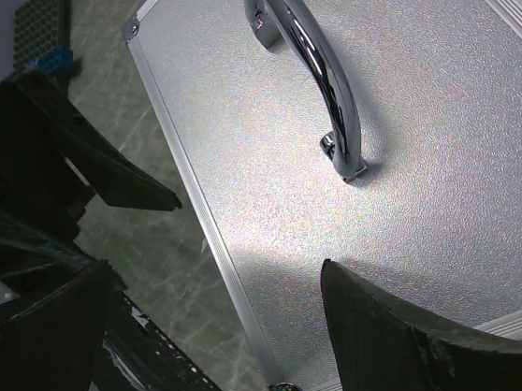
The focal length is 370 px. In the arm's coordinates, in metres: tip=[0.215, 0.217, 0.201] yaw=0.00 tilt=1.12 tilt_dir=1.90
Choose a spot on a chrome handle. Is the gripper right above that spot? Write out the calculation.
Chrome handle: at (288, 19)
Where the gripper would land: (254, 269)
Offset right in the picture ≈ 0.041 m
Offset up in the picture ≈ 0.086 m
Picture right, in the arm's axes = (cos(yaw), sin(yaw)) = (cos(0.00), sin(0.00)) = (1.000, 0.000)
Picture up, in the arm's axes = (-sin(yaw), cos(yaw)) = (0.000, 1.000)
Move = offset right · picture right + offset up · picture up = 0.041 · (1.000, 0.000) + 0.086 · (0.000, 1.000) = (0.041, 0.086) m
Target = tip + move = (0.215, 0.217) + (0.041, 0.086) = (0.256, 0.303) m
Distance to move = √(0.041² + 0.086²) = 0.095 m
Lined up (within 0.02 m)? 0.095 ≥ 0.02, so no
